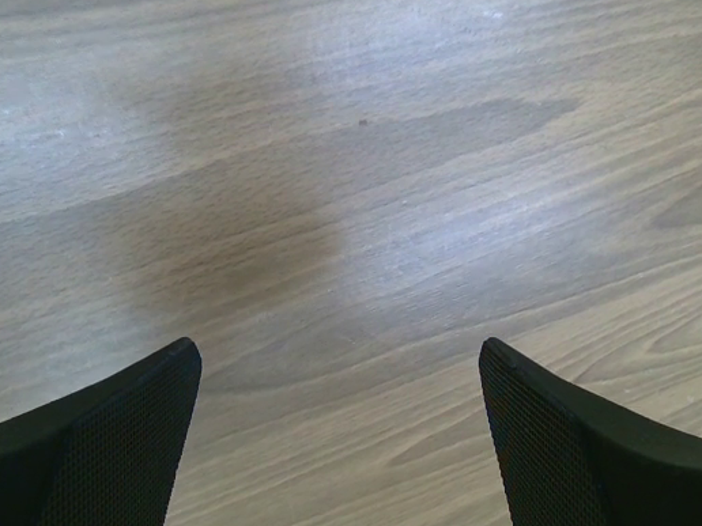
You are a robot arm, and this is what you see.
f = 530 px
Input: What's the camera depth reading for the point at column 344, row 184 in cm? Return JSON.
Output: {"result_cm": 20.1}
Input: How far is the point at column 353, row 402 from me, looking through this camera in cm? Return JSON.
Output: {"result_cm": 22.6}
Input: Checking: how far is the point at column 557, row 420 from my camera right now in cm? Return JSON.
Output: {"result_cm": 9.2}
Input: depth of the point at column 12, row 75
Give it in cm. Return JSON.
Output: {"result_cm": 16.6}
